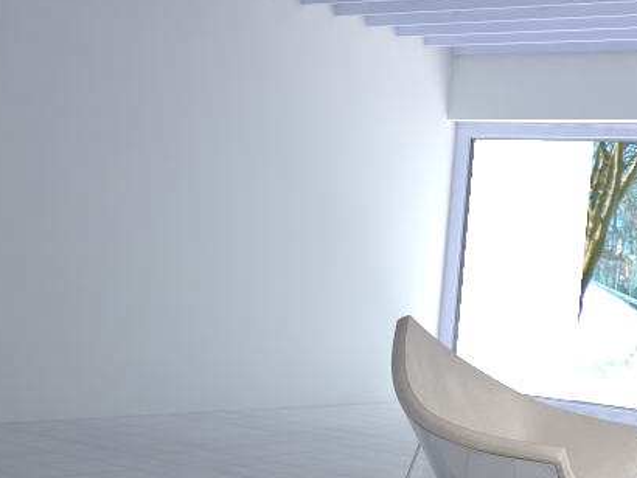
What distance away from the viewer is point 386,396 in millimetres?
9411

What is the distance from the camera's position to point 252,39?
8.07 m

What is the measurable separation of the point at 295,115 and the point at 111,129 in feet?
5.16

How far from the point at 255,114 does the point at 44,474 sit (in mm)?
3363

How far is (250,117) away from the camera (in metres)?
8.10

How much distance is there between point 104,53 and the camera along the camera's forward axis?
7135mm

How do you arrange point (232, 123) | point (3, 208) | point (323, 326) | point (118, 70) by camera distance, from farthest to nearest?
point (323, 326), point (232, 123), point (118, 70), point (3, 208)

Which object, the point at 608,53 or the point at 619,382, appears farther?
the point at 619,382

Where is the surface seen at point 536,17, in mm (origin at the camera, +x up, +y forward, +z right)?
(1307, 8242, 1293)

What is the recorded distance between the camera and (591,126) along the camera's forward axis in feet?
30.6

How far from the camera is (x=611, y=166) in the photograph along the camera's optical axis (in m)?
11.0

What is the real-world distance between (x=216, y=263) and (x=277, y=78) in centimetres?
120

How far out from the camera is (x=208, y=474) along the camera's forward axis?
18.4 ft

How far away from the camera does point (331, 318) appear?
8.85 m

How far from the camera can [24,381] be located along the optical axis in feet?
22.3

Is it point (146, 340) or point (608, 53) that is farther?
point (608, 53)

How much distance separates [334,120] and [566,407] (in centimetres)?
251

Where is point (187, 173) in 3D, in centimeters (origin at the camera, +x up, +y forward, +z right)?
(36, 768, -73)

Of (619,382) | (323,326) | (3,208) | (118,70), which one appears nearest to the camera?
(3,208)

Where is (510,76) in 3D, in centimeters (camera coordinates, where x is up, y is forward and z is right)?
(111, 956, 132)

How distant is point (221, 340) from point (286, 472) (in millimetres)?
2251

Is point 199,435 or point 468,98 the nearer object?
point 199,435

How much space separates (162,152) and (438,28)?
95.3 inches
